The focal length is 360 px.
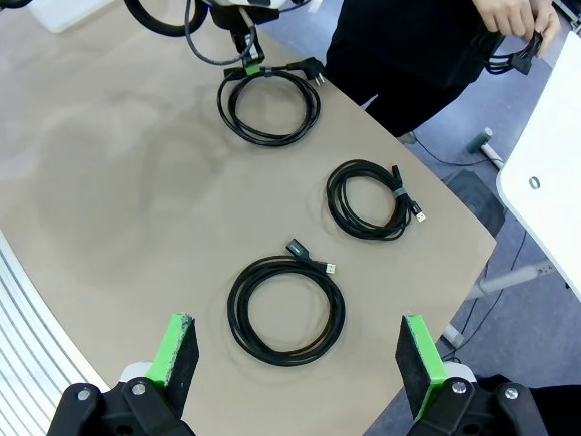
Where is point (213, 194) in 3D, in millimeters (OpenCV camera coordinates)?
(-112, -34, 522)

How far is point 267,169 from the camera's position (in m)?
0.550

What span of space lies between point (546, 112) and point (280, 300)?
2.748 feet

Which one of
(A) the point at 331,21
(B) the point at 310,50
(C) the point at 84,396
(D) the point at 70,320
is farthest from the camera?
(A) the point at 331,21

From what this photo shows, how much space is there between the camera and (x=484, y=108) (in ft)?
6.413

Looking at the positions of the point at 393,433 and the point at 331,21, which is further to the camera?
the point at 331,21

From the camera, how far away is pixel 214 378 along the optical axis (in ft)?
1.427

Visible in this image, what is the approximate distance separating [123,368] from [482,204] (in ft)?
3.992

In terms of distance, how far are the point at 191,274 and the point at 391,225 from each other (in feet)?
0.986

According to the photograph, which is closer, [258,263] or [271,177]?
[258,263]

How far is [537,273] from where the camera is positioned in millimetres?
792

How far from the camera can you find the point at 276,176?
548mm

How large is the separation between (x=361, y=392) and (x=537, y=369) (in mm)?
1588

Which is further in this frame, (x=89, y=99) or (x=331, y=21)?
(x=331, y=21)

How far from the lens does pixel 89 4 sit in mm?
586

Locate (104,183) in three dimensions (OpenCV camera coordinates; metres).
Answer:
(-0.283, -0.054, 0.499)

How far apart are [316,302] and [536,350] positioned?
1.640m

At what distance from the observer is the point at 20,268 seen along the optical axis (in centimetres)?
56.1

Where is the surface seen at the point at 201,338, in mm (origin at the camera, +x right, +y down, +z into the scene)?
(-117, 159, 450)

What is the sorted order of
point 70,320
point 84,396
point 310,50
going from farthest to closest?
point 310,50 > point 70,320 > point 84,396

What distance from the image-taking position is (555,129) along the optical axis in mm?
737

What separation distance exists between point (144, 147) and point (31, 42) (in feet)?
1.422

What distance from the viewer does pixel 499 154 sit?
1.839 metres
